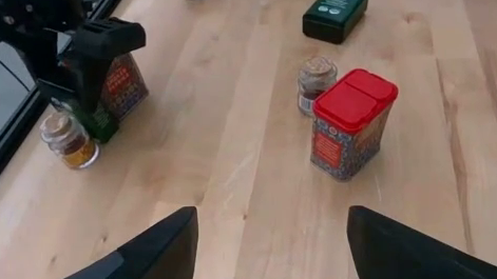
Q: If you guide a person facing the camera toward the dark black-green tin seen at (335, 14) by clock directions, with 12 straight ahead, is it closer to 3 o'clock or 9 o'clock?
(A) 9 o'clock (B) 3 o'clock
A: (A)
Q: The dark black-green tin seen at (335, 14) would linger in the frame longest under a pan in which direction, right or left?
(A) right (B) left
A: (A)
